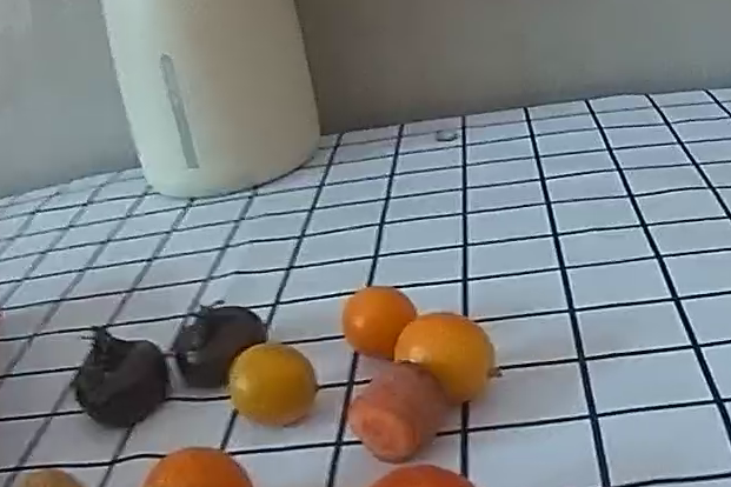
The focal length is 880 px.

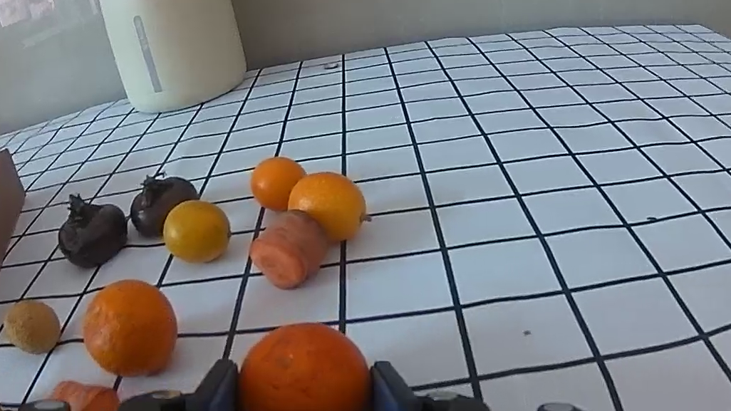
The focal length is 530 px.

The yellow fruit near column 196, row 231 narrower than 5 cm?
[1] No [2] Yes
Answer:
2
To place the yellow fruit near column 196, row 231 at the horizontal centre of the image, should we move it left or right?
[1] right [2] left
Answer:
1
